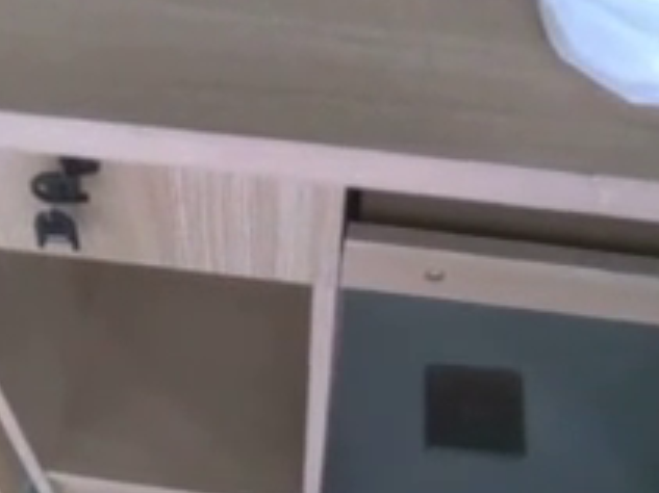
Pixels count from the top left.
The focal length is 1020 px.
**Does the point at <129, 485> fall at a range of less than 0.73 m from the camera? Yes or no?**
no

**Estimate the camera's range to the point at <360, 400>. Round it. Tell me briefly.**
Depth: 1.18 m.

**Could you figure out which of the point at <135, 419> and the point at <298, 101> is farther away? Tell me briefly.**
Farther: the point at <135, 419>

